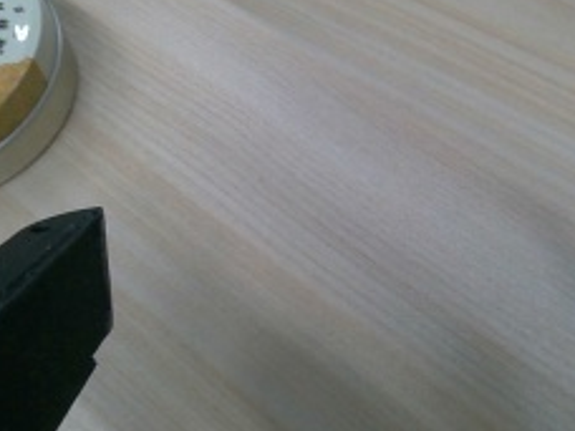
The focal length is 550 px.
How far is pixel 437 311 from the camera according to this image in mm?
128

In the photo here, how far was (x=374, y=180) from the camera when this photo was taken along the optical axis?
0.14 meters

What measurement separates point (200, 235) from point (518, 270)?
0.08 m

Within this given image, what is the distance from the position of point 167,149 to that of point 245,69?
3.2 cm

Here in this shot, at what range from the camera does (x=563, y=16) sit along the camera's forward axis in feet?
0.52

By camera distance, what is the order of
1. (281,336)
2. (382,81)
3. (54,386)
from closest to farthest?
(54,386)
(281,336)
(382,81)

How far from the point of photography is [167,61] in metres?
0.16

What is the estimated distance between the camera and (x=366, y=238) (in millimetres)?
135

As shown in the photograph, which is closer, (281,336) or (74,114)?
(281,336)

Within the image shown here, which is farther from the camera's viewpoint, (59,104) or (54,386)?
(59,104)

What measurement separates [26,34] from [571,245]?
143 mm

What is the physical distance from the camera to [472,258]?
0.13 metres

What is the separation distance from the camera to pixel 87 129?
15.0cm

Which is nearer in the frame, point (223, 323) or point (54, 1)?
point (223, 323)

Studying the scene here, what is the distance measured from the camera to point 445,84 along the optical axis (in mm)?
150

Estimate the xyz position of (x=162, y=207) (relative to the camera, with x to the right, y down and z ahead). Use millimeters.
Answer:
(-32, -2, 141)

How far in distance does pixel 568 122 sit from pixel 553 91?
10 millimetres

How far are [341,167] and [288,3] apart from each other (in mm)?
57

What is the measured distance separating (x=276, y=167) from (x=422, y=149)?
0.128 feet

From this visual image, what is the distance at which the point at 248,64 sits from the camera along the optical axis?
0.15m

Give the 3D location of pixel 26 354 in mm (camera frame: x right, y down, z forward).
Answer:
(-31, 17, 67)

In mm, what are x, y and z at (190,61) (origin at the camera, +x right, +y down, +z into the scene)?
(-28, -44, 157)

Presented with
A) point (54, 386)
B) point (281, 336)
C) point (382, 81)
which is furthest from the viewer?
point (382, 81)
